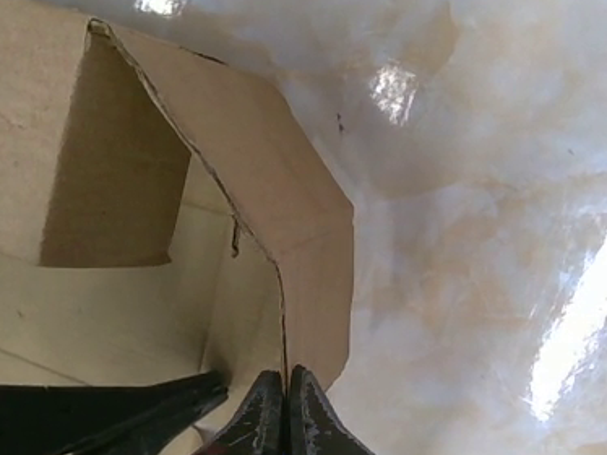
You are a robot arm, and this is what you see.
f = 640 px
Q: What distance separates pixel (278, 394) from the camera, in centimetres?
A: 12.3 cm
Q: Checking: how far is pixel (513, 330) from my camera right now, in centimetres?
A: 21.0 cm
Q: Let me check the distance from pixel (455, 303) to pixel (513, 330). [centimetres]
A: 2.1 cm
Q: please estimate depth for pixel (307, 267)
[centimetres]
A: 15.4 cm
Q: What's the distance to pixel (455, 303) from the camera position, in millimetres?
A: 214 mm
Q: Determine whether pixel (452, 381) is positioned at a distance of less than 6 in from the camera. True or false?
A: False
